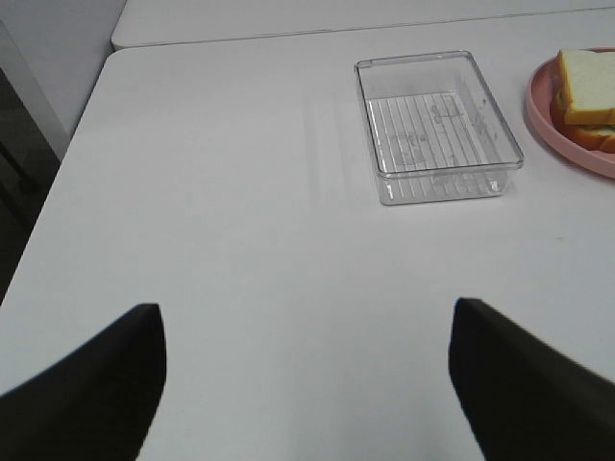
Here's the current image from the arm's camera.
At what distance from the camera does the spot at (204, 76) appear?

about 25.1 in

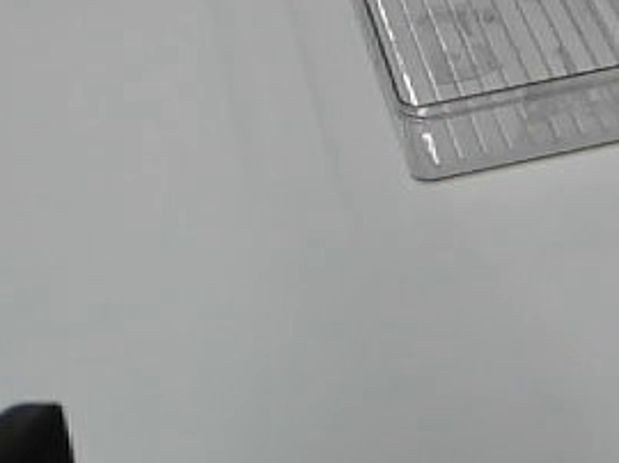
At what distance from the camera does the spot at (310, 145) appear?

about 19.4 in

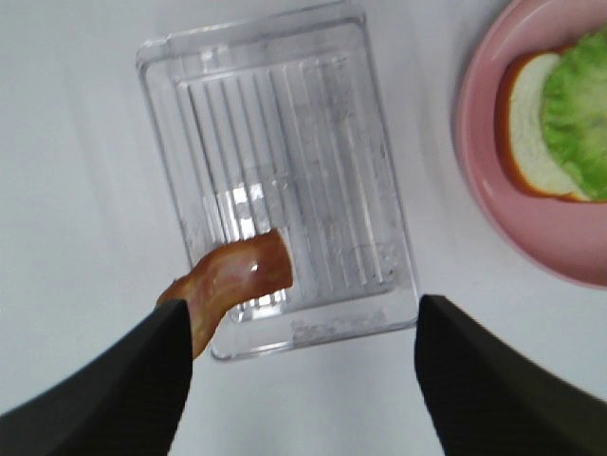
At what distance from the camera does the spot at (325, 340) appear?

about 11.3 in

